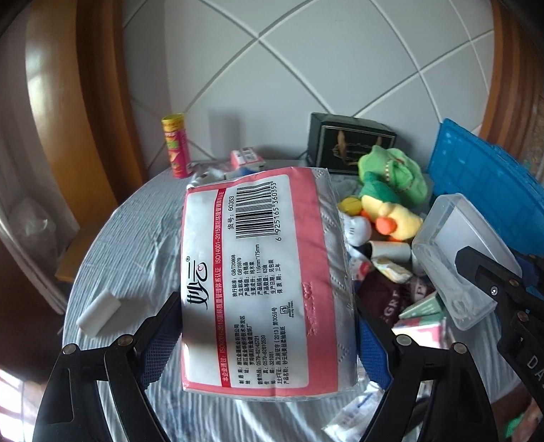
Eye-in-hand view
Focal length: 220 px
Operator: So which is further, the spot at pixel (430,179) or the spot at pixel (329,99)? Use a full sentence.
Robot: In this photo, of the spot at pixel (430,179) and the spot at pixel (329,99), the more distant one is the spot at pixel (329,99).
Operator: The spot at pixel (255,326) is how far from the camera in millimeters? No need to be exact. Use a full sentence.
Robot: The image puts the spot at pixel (255,326) at a depth of 81 mm.
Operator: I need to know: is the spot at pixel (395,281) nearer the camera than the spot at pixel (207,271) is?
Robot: No.
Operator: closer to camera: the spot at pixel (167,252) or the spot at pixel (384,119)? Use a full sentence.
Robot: Depth-wise, of the spot at pixel (167,252) and the spot at pixel (384,119), the nearer is the spot at pixel (167,252).
